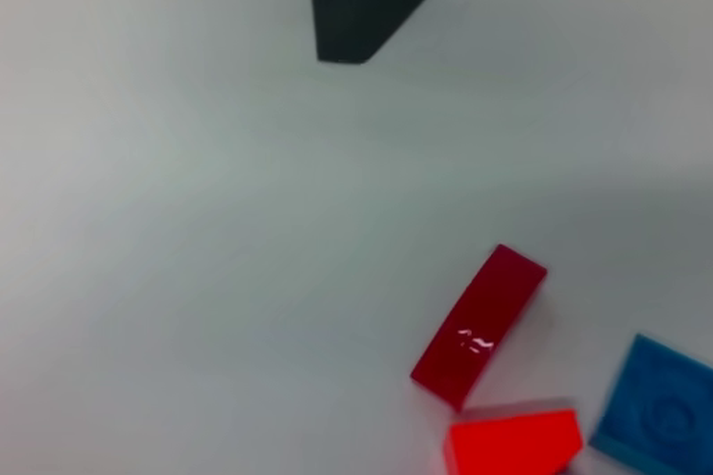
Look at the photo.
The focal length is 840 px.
<question>Tell me the width of the dark red block at 451,365 in the real world. (in centimetres)</question>
<answer>Roughly 1.5 centimetres.</answer>
<question>Measure the blue block at 673,421 to the dark red block at 451,365, straight line. (in centimetres)</question>
<answer>Just about 5.6 centimetres.</answer>
<question>Report the depth value at the blue block at 673,421. (in centimetres)</question>
<answer>The blue block at 673,421 sits about 21.1 centimetres away.</answer>
<question>distance from camera to the dark red block at 451,365? (in centimetres)</question>
<answer>21.9 centimetres from the camera.</answer>
<question>Need to know how long the dark red block at 451,365 is before moving on. (in centimetres)</question>
<answer>It's about 4.6 centimetres long.</answer>
